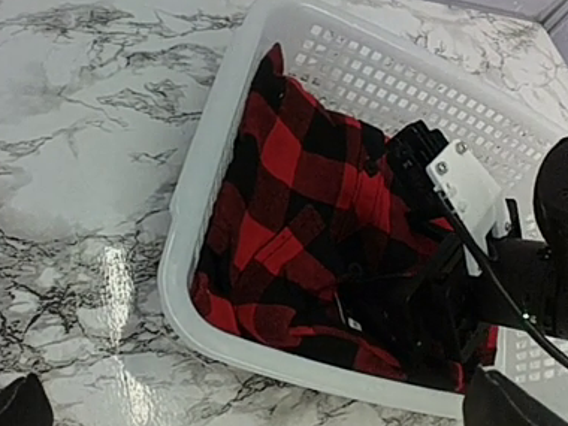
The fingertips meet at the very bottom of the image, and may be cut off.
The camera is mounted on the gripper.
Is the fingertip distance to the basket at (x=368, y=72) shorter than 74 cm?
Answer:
yes
